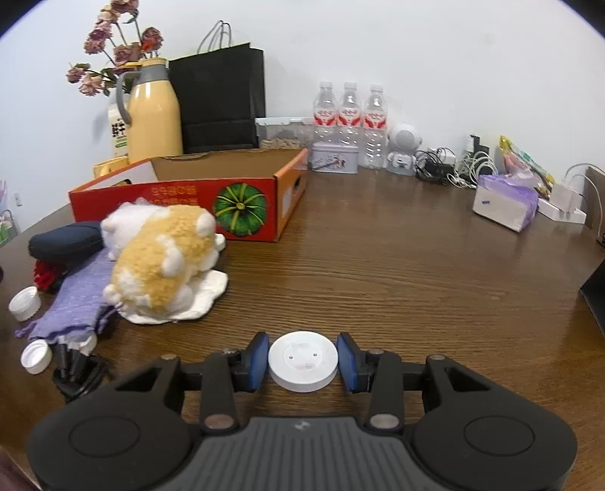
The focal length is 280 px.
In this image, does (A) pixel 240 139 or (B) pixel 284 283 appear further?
(A) pixel 240 139

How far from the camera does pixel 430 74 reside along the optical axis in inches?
21.27

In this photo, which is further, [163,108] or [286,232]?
[163,108]

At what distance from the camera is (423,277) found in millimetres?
243

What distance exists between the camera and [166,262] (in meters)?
0.163

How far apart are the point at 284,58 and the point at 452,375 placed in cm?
78.7

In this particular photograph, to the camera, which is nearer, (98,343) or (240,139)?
(98,343)

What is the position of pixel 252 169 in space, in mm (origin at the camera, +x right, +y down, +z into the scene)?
(-90, -185, 472)

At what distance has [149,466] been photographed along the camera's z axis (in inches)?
1.47

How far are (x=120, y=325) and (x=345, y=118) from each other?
2.116ft

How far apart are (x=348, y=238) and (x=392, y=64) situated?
580mm

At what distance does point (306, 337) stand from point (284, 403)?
1.47 inches

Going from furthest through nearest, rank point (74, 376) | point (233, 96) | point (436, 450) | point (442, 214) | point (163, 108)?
1. point (233, 96)
2. point (163, 108)
3. point (442, 214)
4. point (74, 376)
5. point (436, 450)

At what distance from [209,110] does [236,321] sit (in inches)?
24.24

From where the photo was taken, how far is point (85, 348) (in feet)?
0.485

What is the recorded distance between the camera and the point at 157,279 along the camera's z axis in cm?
16.2

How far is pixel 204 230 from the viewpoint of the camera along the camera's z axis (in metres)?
0.205

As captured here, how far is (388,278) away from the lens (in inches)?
9.49

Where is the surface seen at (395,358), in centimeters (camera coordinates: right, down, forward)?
(3.2, 3.0, 9.1)

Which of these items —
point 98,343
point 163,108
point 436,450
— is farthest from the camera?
point 163,108

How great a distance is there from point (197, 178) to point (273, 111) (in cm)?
33.0

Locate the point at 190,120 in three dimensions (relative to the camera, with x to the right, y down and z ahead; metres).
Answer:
(-0.292, -0.393, 0.607)

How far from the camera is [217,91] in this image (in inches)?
21.97
